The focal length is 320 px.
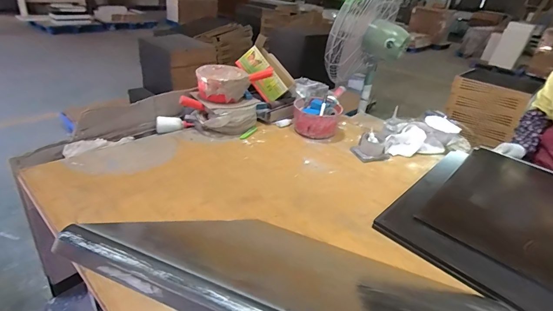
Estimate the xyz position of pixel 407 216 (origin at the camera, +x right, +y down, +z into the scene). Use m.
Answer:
(0.357, 0.167, 0.886)

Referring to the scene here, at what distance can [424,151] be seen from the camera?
127.5 cm

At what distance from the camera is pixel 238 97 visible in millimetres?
1296

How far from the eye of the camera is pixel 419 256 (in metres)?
0.808

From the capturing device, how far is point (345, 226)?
2.870 ft

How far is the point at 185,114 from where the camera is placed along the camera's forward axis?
4.133ft

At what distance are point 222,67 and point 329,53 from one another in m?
0.475

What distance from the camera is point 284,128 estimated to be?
1356mm

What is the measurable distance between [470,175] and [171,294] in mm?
1048

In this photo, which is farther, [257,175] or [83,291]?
[83,291]

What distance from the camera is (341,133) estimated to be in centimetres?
136.9

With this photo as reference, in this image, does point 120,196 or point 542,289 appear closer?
point 542,289

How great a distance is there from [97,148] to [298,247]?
2.444ft

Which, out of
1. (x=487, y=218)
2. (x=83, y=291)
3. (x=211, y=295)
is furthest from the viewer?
(x=83, y=291)

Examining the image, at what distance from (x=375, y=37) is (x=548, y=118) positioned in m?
0.755

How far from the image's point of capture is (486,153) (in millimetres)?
1178

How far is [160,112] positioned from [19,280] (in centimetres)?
96.9

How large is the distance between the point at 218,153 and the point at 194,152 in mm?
78

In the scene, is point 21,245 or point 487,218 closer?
point 487,218

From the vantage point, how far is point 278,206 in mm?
918

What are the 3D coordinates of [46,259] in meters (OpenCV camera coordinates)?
(-0.819, 0.372, 1.152)

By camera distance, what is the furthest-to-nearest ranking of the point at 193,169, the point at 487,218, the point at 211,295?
1. the point at 193,169
2. the point at 487,218
3. the point at 211,295

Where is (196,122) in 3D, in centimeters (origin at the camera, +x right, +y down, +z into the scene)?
(-31.1, -12.8, 126.3)
